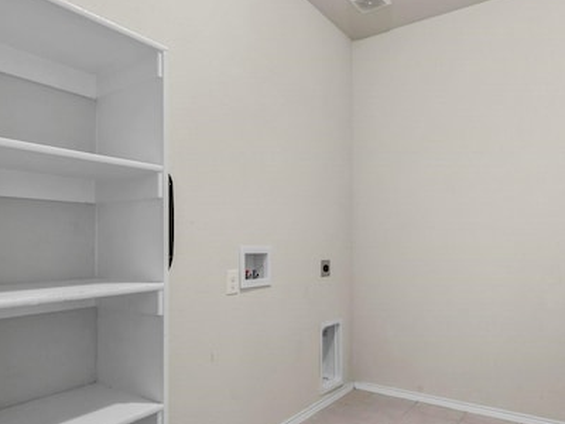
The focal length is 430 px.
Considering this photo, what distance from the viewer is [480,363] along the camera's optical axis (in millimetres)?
2575

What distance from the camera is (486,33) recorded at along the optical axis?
106 inches

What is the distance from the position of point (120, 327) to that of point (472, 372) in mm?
2189

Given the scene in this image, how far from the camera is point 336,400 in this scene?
2851 mm

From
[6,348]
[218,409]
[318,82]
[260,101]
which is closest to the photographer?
[6,348]

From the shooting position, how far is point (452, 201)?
2.74m

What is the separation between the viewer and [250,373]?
2.19 metres

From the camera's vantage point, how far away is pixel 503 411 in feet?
8.13

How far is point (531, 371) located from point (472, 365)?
0.34m

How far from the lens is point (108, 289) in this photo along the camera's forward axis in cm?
119

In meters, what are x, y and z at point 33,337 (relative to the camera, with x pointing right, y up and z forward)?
(-0.78, -0.40, 1.39)

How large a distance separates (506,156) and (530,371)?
130 centimetres

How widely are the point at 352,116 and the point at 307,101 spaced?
605 millimetres

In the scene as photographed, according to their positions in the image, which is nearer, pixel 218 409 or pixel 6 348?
pixel 6 348

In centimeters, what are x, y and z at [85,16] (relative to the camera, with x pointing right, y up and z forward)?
(-50, 50, 118)

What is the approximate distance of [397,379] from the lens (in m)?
2.88

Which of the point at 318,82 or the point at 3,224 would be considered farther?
the point at 318,82

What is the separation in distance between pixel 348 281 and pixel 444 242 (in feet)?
2.44

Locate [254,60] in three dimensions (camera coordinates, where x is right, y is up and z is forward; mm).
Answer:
(-137, 792, 2326)

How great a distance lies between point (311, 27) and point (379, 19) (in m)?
0.50

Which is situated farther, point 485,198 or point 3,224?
point 485,198

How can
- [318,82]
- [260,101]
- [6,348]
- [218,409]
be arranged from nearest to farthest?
[6,348], [218,409], [260,101], [318,82]

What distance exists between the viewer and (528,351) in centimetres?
243
